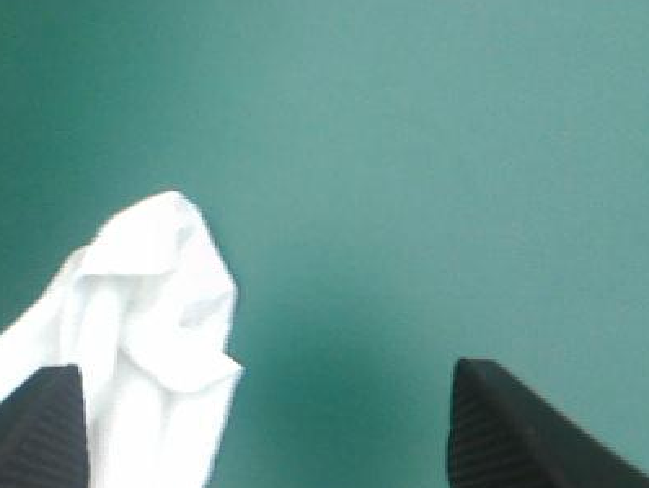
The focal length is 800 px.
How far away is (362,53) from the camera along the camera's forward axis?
26.0cm

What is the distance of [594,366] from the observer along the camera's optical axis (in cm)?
25.5

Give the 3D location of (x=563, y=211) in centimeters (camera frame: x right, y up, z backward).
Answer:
(7.3, 1.0, -25.8)

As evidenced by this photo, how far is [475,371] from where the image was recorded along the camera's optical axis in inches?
4.54

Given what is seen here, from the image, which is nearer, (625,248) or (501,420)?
(501,420)

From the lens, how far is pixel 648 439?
0.254 metres

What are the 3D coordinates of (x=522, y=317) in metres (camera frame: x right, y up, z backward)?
(0.060, -0.022, -0.256)

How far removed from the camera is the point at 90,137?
0.257 m

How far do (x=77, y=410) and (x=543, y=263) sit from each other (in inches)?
6.93

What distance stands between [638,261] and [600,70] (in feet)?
0.198

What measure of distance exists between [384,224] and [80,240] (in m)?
0.097

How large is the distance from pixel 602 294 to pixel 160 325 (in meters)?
0.136

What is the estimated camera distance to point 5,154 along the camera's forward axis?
0.256 meters

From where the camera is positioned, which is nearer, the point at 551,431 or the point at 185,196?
the point at 551,431

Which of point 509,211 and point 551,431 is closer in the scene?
point 551,431

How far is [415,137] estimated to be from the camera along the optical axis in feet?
0.849

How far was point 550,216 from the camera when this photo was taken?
258 millimetres

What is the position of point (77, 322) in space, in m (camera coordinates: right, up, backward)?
(-0.078, -0.025, -0.251)

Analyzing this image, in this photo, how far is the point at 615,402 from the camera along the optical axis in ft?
0.836

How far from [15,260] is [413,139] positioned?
13.4 centimetres

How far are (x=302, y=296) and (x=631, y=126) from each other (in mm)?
115
